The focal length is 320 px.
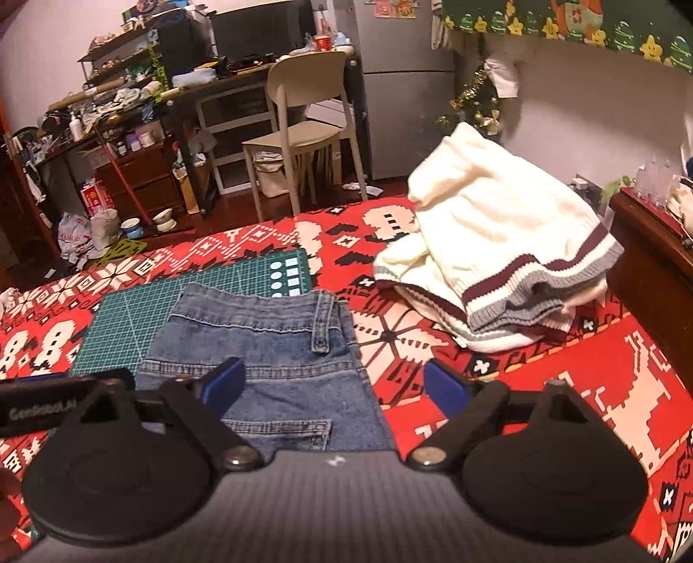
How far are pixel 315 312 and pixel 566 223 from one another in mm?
260

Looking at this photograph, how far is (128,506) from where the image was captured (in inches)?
1.33

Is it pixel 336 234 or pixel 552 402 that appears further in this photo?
pixel 336 234

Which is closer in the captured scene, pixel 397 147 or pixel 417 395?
pixel 417 395

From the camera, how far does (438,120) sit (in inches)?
59.96

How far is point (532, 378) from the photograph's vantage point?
0.701 feet

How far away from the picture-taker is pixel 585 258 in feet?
0.744

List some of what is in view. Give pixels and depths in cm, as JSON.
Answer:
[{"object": "white knit sweater", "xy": [494, 243], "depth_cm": 28.2}]

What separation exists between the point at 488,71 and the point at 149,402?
1.508m

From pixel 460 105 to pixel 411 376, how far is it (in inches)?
57.53

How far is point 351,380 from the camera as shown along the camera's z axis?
0.725 ft

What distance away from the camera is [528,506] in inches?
1.39

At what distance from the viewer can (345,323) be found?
10.80 inches

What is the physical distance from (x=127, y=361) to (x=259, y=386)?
0.173m

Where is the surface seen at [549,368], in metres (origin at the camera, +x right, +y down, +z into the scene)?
(0.177, 0.070, 0.216)

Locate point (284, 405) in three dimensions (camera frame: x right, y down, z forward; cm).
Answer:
(-3.7, 8.8, 21.8)

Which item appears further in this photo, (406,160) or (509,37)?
(406,160)

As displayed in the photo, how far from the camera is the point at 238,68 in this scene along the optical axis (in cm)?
150.0
